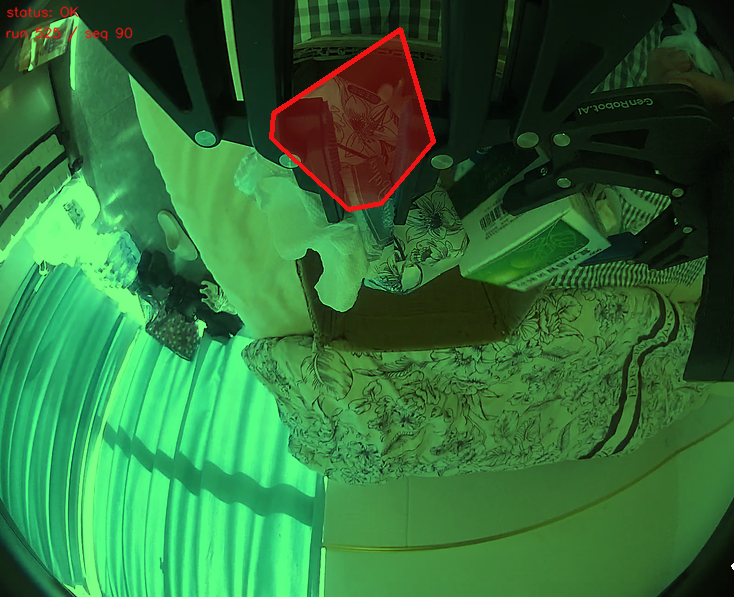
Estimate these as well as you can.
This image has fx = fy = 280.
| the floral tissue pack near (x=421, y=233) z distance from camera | 13.8 centimetres |
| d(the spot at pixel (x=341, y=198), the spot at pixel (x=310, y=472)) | 131.4 centimetres |
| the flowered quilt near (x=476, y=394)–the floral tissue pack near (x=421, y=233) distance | 53.4 centimetres |
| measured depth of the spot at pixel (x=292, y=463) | 109.3 centimetres |
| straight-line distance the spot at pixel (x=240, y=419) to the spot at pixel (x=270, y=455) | 24.8 centimetres |
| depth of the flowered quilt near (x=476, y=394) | 55.5 centimetres |
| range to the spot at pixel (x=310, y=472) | 106.5 centimetres |
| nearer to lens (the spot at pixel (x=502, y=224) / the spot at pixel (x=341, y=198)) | the spot at pixel (x=341, y=198) |
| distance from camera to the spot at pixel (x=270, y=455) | 111.0 centimetres |
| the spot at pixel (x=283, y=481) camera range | 102.8 centimetres |
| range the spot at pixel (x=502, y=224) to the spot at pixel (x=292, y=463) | 133.1 centimetres |
